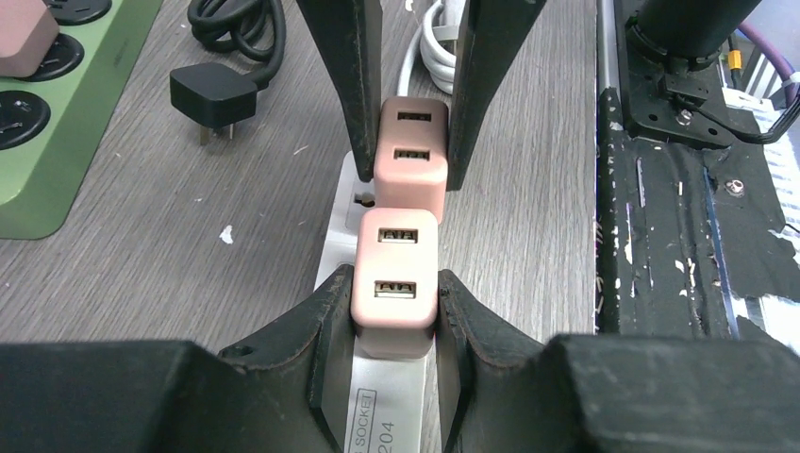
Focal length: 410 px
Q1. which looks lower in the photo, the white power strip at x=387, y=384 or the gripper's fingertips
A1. the white power strip at x=387, y=384

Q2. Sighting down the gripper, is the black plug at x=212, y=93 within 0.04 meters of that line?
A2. no

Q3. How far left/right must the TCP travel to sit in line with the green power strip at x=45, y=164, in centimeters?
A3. left by 16.1 centimeters

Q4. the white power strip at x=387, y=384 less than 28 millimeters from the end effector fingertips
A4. no

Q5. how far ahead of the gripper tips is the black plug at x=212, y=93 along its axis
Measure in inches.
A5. 3.8 inches

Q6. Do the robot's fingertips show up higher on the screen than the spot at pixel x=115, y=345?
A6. yes

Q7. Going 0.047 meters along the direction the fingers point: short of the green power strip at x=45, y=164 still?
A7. yes

